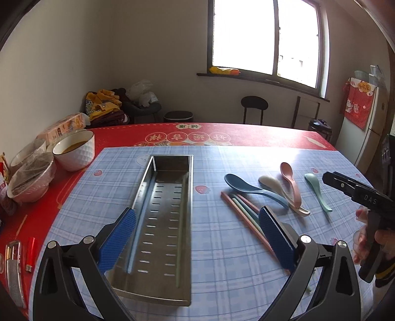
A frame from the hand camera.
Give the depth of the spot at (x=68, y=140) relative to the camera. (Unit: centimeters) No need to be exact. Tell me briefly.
The depth of the spot at (x=68, y=140) is 36 cm.
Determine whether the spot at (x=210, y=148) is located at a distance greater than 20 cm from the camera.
yes
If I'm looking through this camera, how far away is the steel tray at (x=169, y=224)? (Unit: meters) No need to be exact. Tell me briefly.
The steel tray at (x=169, y=224) is at a depth of 0.23 m.
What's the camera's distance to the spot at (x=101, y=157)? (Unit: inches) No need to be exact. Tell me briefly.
From the lens, the spot at (x=101, y=157) is about 15 in away.
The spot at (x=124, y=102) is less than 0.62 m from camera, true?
no
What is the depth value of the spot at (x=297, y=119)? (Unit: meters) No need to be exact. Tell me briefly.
The camera is separated from the spot at (x=297, y=119) by 1.30 m.
